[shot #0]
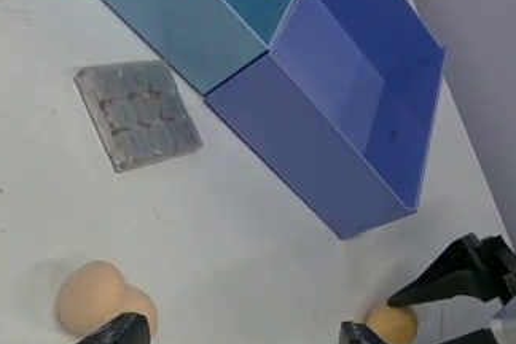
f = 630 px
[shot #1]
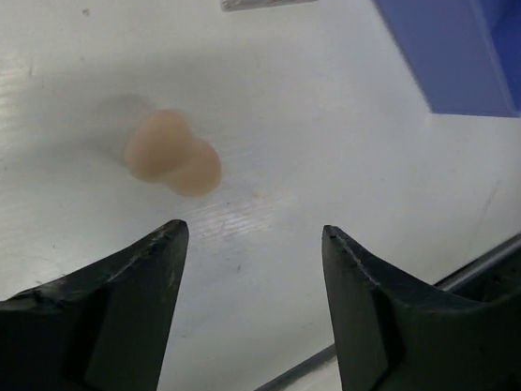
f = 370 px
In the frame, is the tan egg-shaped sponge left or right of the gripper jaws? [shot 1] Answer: Left
